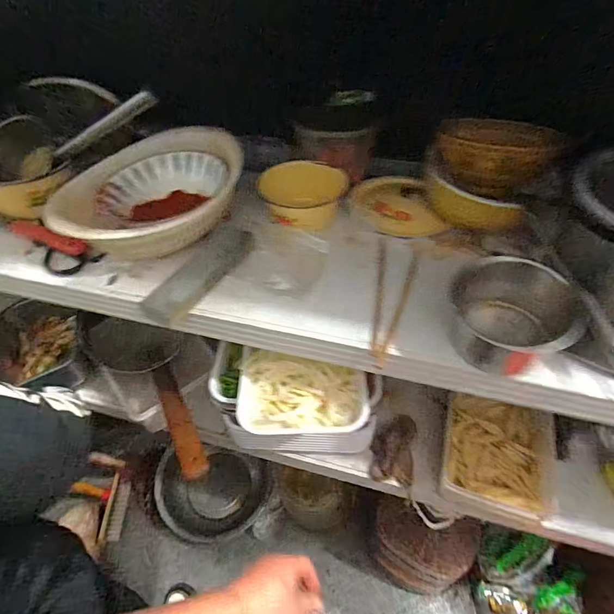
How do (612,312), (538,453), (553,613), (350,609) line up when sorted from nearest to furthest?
1. (612,312)
2. (538,453)
3. (553,613)
4. (350,609)

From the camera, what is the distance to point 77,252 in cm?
64.3

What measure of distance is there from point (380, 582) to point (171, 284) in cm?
111.1

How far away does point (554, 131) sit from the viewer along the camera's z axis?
527 mm

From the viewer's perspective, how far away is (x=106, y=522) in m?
1.301

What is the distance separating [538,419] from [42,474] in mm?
803

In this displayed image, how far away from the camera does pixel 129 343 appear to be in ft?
3.044

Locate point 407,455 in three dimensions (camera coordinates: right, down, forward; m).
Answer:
(0.197, 0.290, 0.770)

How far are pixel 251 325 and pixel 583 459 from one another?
0.712m

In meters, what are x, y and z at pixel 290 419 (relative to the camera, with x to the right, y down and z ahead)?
(-0.025, 0.172, 0.606)

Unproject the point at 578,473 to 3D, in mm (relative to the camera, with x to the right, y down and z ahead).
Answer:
(534, 328, 776)

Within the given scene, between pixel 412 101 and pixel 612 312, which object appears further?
pixel 412 101

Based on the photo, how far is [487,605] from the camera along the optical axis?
1032 mm

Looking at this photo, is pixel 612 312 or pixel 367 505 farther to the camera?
pixel 367 505

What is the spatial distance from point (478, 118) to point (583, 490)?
2.342ft

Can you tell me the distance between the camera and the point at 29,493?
38.3 cm

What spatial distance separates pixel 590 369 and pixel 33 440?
0.597 meters

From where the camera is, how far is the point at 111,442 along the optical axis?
137.2cm

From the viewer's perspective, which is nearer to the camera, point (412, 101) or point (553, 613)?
point (412, 101)

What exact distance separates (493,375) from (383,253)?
0.784 ft

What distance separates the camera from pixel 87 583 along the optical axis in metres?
0.502

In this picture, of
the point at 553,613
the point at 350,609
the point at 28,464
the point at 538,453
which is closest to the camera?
the point at 28,464

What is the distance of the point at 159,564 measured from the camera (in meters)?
1.254
